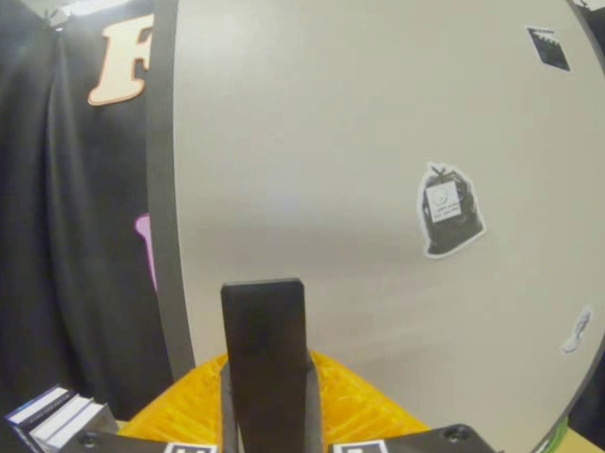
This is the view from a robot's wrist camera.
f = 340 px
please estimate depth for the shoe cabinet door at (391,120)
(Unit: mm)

The camera is separated from the shoe cabinet door at (391,120) by 161mm.

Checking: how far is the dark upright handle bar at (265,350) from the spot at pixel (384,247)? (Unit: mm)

The distance from the dark upright handle bar at (265,350) to the spot at pixel (384,247) is 80mm.

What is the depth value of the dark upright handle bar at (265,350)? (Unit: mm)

Seen from the camera, the dark upright handle bar at (265,350) lies at a depth of 116mm.

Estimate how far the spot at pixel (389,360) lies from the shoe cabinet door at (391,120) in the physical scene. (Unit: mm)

The direct distance between the shoe cabinet door at (391,120) and the spot at pixel (389,360) works out to 142mm.

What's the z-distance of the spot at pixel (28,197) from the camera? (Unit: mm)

From the viewpoint of this photo, the spot at pixel (28,197) is 668mm away.

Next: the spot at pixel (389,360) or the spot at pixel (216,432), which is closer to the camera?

Looking at the spot at pixel (389,360) and the spot at pixel (216,432), what sits nearer the lens is the spot at pixel (216,432).

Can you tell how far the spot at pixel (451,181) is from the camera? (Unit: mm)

The spot at pixel (451,181) lies at roughly 166mm from the camera.

